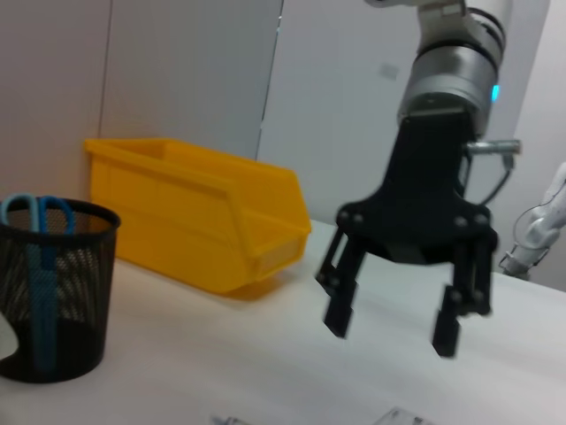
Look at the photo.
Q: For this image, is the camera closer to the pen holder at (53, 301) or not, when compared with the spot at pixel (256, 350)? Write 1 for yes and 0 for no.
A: 1
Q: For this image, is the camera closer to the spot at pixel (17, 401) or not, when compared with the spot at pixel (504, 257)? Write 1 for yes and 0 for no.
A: 1
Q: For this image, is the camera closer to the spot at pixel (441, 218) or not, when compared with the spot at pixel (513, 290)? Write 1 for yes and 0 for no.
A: 1
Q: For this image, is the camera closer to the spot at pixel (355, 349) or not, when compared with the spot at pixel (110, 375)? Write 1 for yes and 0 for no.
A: 0
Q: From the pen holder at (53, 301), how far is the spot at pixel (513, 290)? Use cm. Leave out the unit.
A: 60.0
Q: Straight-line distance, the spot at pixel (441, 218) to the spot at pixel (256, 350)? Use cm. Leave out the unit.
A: 19.8
